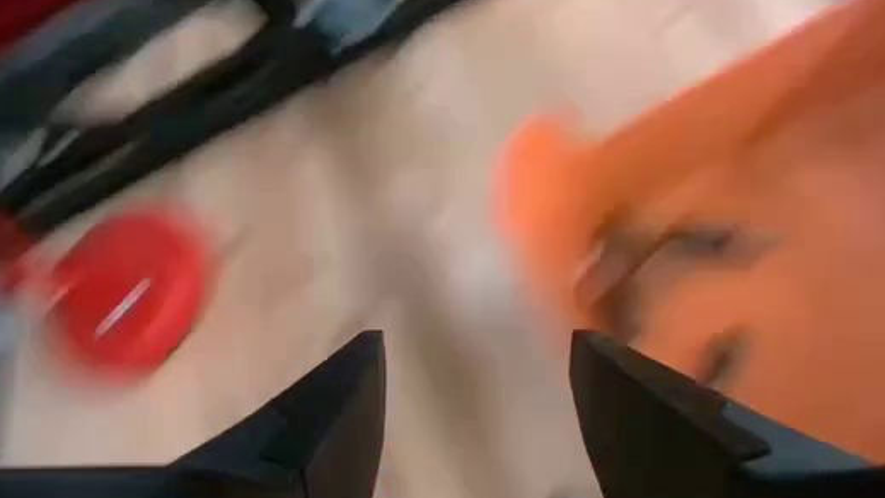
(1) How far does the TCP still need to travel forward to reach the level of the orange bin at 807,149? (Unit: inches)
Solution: About 8.4 in.
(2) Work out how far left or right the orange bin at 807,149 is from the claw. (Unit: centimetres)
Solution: Just about 19.8 cm right.
